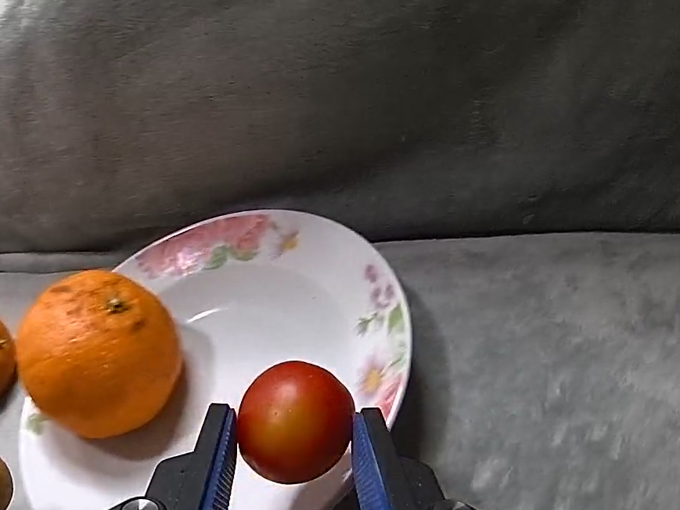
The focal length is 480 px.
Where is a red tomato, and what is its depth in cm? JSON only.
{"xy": [296, 413], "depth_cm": 11.7}
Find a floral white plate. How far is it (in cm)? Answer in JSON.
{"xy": [257, 289], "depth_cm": 23.1}
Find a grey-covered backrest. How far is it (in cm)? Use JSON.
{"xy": [483, 25], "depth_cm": 15.2}
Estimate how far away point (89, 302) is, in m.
0.18
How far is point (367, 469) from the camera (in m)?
0.10
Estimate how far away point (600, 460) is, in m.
0.14
